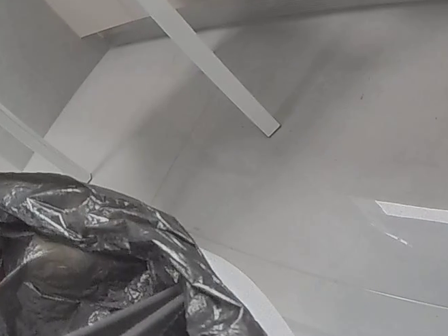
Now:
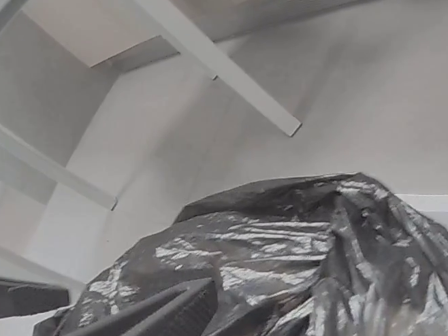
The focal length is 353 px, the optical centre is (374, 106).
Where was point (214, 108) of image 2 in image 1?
[198, 97]
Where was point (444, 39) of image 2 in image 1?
[433, 58]
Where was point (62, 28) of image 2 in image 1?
out of view
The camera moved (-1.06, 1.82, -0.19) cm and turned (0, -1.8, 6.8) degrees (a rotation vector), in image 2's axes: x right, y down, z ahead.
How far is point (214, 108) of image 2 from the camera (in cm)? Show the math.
Same point in image 1: (198, 97)
Lens distortion: too large to triangulate
Depth by eye ≈ 67.1 cm
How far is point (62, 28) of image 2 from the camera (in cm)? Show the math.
Same point in image 1: out of view, so can't triangulate
Depth by eye ≈ 83.4 cm
